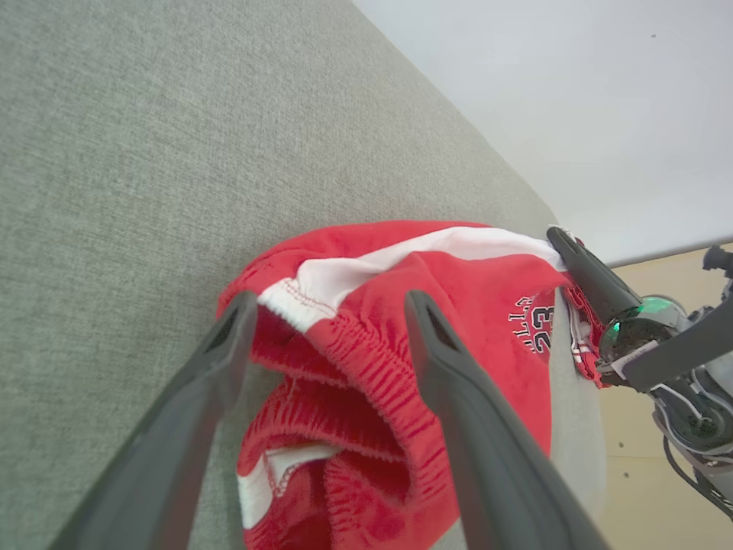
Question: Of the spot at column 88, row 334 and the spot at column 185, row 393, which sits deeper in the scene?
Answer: The spot at column 88, row 334

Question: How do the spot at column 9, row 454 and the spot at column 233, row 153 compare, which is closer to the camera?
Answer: The spot at column 9, row 454

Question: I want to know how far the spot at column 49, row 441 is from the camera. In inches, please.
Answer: 3.4 inches

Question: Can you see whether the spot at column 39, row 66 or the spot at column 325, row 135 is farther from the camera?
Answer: The spot at column 325, row 135

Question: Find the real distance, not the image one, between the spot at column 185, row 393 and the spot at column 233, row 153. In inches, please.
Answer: 4.2 inches

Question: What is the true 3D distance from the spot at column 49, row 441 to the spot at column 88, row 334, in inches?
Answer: 1.1 inches

